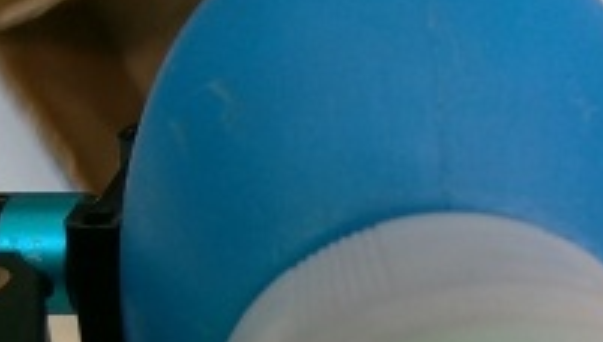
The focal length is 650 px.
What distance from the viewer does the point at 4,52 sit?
0.819ft

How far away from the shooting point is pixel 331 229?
79 mm

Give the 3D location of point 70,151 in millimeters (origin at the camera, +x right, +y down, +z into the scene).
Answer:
(-93, -8, 264)

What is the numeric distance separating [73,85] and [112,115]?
0.039 metres

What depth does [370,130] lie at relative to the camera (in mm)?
81

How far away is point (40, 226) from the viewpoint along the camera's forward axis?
0.337 feet

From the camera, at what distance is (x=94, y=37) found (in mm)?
377

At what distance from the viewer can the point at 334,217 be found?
7.9 cm

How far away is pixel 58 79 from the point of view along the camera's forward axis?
29.1cm

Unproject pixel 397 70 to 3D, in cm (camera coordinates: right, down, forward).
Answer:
(1.2, -1.3, 8.3)

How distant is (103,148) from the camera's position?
30.3cm

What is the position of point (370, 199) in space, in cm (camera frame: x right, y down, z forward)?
(0.8, 0.3, 7.9)

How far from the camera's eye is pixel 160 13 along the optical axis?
1.322 ft
